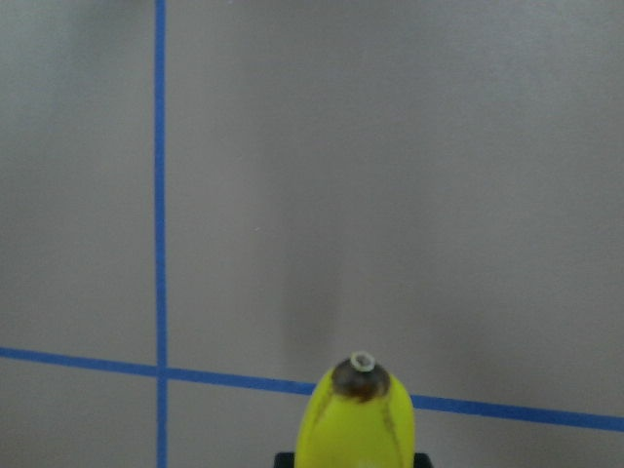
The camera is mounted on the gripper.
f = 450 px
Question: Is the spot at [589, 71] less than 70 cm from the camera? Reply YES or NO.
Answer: YES

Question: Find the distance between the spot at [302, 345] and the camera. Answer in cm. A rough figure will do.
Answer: Somewhere near 36 cm.

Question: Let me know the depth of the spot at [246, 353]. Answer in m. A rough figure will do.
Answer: I'd say 0.37 m.

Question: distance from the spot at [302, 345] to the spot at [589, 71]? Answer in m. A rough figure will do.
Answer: Roughly 0.29 m in a straight line.

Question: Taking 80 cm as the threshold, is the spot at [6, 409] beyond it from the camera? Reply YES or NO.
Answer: NO

